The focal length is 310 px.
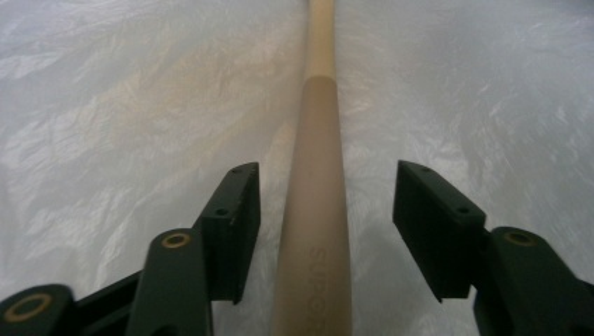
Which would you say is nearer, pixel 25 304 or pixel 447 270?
pixel 25 304

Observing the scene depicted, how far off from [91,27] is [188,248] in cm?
20.8

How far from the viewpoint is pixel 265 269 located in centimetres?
10.0

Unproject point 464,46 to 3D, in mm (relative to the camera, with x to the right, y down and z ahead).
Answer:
(118, -86, 213)

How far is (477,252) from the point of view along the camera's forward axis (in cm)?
7.1

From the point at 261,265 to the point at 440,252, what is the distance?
55 mm

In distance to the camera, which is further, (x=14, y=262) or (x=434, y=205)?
(x=14, y=262)

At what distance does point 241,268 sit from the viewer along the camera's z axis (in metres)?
0.08

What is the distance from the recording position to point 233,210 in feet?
0.24

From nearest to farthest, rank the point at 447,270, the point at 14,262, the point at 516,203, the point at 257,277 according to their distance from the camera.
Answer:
the point at 447,270
the point at 257,277
the point at 14,262
the point at 516,203

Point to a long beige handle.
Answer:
(315, 210)

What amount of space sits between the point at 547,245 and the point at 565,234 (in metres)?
0.11

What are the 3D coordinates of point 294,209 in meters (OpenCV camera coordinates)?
(-0.001, 0.012, 0.093)

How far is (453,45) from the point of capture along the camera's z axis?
0.21 meters

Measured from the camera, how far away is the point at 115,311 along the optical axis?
2.44 inches

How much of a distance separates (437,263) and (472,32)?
0.21 meters

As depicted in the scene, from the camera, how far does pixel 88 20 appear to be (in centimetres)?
20.2

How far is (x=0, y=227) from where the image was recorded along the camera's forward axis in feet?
0.42
